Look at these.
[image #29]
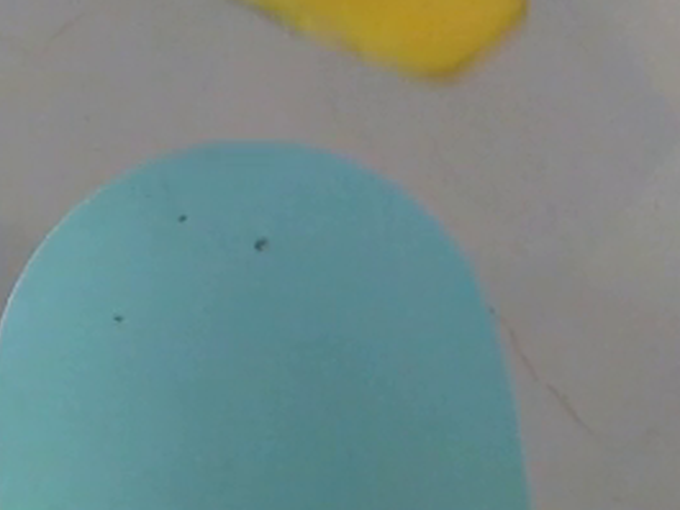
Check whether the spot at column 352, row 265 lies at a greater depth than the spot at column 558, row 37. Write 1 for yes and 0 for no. 0
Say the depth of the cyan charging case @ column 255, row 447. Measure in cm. About 7.3 cm.
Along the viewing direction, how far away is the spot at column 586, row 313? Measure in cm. Somewhere near 47.6 cm.
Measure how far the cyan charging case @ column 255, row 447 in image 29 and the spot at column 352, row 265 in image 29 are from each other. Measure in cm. Roughly 1.6 cm.
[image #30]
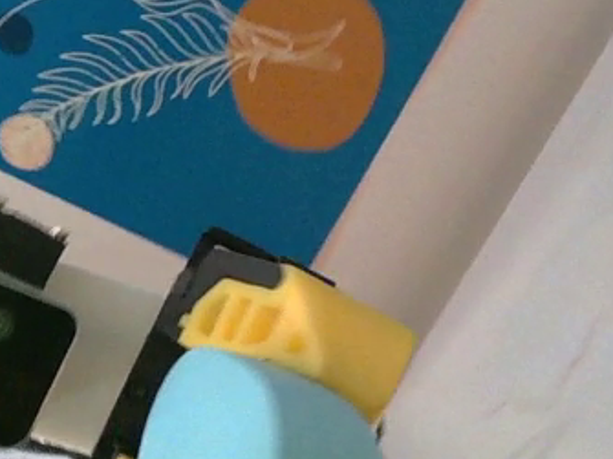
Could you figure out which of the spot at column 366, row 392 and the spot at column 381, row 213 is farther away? Looks like the spot at column 381, row 213.
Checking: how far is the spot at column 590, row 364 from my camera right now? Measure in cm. Depth: 54.7 cm.
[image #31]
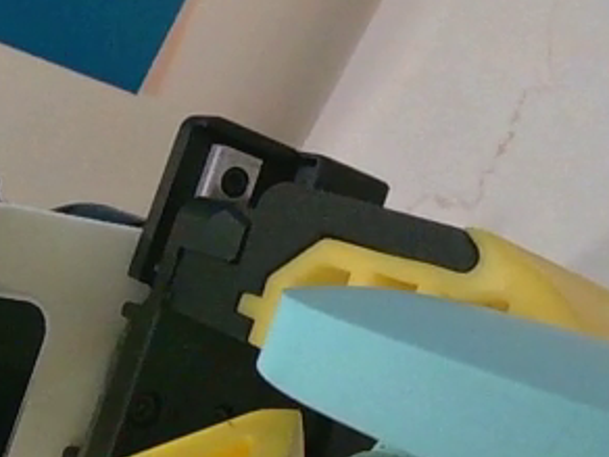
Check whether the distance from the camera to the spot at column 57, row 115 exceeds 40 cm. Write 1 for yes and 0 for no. 1
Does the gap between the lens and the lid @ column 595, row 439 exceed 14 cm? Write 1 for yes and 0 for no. 0
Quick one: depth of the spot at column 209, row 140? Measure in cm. Looks like 16.1 cm.
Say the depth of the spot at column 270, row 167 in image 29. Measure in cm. 7.9 cm from the camera.
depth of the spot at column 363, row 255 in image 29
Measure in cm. Roughly 7.8 cm from the viewpoint.
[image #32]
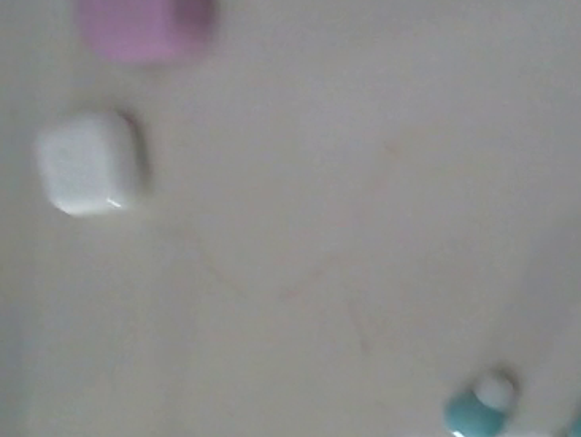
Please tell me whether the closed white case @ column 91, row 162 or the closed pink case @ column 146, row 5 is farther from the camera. The closed white case sits farther back.
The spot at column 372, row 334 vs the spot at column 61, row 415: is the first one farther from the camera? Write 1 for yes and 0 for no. 0
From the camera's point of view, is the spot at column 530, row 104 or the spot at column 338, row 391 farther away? The spot at column 338, row 391 is further.
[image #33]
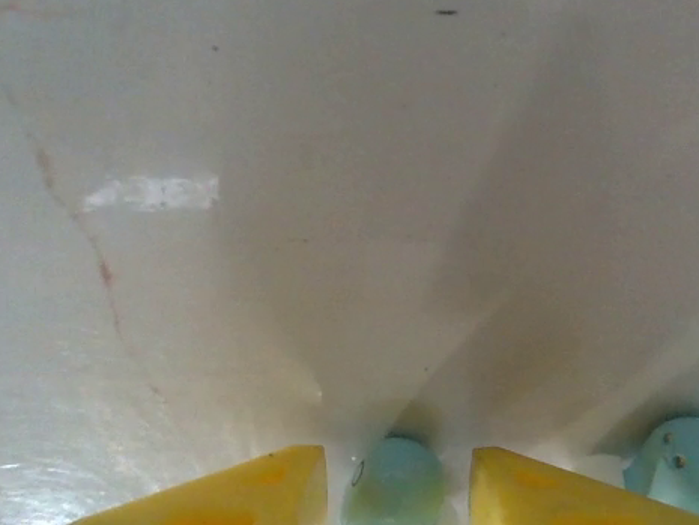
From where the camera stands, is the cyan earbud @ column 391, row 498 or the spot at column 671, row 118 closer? The spot at column 671, row 118.
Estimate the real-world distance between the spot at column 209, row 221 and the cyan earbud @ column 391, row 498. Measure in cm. Roughly 5.0 cm.
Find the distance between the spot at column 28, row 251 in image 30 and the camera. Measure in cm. The spot at column 28, row 251 in image 30 sits about 19.0 cm away.
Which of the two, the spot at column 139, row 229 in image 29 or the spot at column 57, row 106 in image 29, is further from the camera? It would be the spot at column 57, row 106 in image 29.
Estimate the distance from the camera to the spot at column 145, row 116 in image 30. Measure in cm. Around 68.5 cm.
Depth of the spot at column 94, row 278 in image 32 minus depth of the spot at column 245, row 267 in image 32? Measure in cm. 7.1 cm, approximately.
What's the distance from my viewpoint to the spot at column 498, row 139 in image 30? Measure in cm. It's 78.3 cm away.
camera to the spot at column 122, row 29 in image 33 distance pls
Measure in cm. That's 6.2 cm.
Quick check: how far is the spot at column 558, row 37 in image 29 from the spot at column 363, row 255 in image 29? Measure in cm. Estimated: 55.5 cm.
